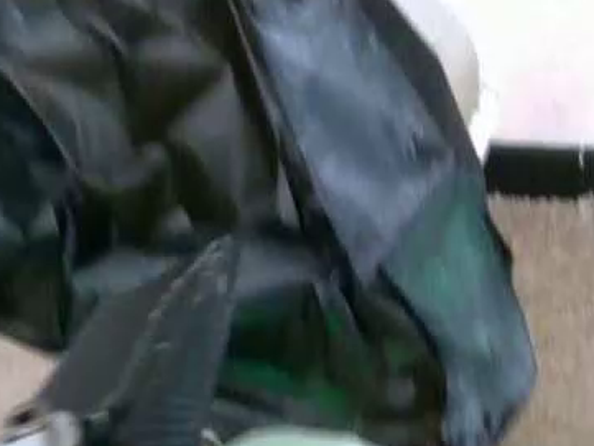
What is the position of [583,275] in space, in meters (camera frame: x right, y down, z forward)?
(0.294, 0.040, 0.511)

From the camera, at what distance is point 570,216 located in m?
0.554

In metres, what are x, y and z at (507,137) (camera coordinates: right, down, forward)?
(0.231, -0.071, 0.562)

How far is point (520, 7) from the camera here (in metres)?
0.482

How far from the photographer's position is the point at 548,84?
0.514m

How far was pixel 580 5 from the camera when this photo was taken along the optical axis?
1.523ft

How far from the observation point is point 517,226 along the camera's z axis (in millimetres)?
565

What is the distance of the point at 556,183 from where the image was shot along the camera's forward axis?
1.842 ft

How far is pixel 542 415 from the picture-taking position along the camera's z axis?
0.434 metres

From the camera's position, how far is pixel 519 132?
554 mm

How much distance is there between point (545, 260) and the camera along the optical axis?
20.98 inches

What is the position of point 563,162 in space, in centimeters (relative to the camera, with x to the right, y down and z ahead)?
(29.0, -5.1, 54.8)
